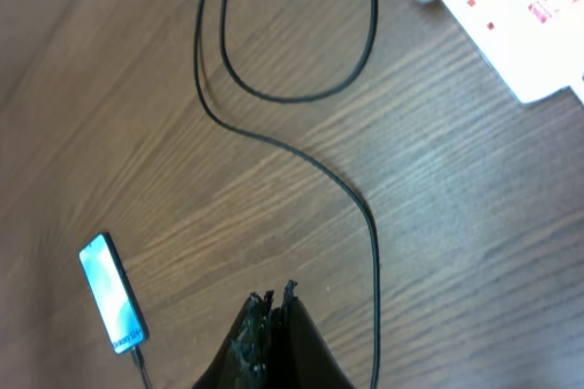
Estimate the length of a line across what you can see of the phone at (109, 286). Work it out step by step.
True size ≈ 15.8 cm
Edge pixels: (91, 240), (133, 346)
Size in the image = sqrt((133 - 91)^2 + (346 - 240)^2) = 114 px
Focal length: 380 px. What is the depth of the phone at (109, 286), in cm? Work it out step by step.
Depth = focal length * true size / size in the image = 380 * 15.8 / 114 = 52.7 cm
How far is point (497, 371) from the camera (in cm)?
28.9
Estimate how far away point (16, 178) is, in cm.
65.0
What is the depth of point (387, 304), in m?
0.330
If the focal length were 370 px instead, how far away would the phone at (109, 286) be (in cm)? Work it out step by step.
Depth = focal length * true size / size in the image = 370 * 15.8 / 114 = 51.3 cm
